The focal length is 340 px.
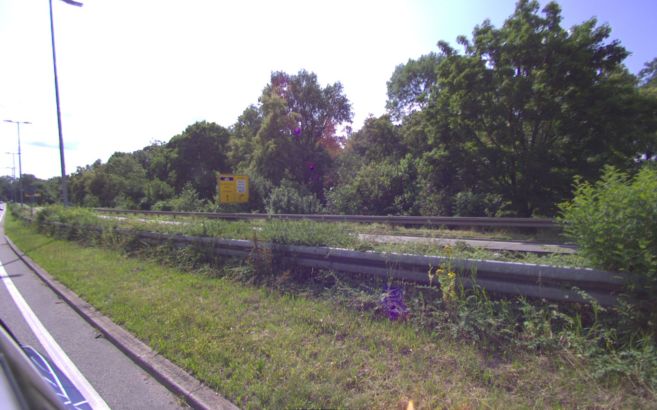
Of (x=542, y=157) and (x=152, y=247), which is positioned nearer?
(x=152, y=247)

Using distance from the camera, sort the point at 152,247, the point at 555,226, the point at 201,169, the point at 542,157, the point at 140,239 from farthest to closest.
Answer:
the point at 201,169, the point at 542,157, the point at 555,226, the point at 140,239, the point at 152,247

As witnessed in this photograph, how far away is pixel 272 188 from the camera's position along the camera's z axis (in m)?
28.5

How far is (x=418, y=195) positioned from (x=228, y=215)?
13713 millimetres

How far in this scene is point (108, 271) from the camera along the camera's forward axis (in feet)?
22.9

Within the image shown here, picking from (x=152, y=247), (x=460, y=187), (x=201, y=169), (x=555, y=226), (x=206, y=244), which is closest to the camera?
(x=206, y=244)

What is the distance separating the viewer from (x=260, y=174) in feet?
111

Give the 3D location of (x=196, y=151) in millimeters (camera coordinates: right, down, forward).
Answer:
(-23564, -9482, 63251)

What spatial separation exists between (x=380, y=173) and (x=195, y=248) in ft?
53.9

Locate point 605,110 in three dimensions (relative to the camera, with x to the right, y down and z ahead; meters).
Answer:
(9.87, -3.19, 11.94)

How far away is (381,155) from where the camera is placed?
46.1 metres

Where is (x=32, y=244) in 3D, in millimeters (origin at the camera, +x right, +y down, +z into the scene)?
(-10715, 1443, 12583)

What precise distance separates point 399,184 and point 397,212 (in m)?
1.77

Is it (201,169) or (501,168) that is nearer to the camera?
(501,168)

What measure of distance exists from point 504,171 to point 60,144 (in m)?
20.0

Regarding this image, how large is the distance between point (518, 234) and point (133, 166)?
267ft

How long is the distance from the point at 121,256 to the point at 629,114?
16.8m

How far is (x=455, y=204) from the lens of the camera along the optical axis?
639 inches

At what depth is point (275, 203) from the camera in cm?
2656

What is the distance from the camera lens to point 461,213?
15.1 metres

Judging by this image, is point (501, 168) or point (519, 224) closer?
point (519, 224)

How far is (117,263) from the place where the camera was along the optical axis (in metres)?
8.00

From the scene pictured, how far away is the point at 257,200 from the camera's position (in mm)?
29252
